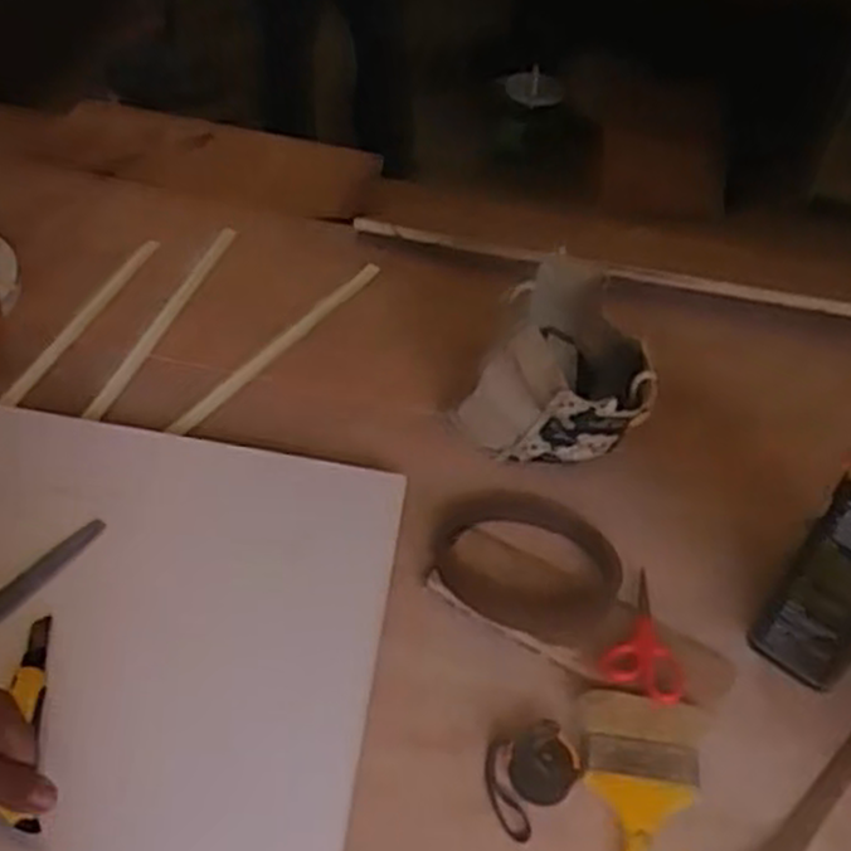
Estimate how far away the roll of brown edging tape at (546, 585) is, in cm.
104.6
